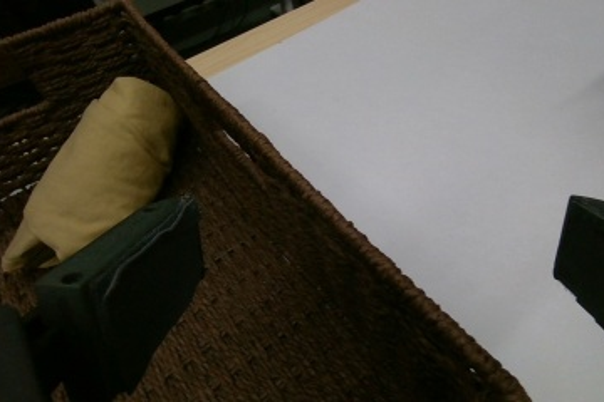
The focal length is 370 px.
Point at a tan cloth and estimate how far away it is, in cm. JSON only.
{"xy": [109, 166], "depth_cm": 26.2}
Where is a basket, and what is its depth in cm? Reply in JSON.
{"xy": [309, 325], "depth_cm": 23.1}
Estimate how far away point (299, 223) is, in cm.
18.4
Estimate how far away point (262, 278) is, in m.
0.254
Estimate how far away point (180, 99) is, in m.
0.290
